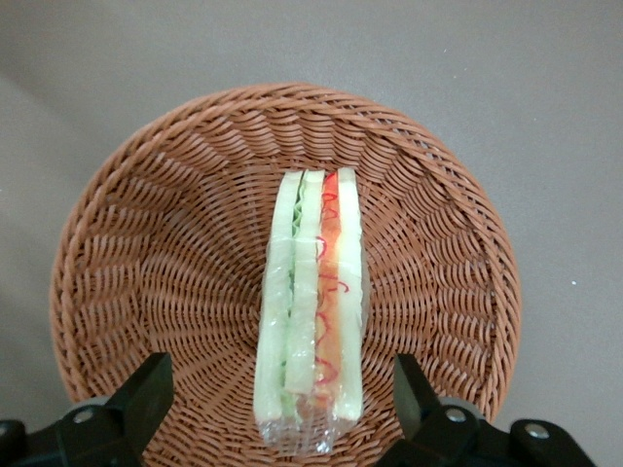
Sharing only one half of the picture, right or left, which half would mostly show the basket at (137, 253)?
left
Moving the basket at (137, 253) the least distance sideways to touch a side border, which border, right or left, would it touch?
left
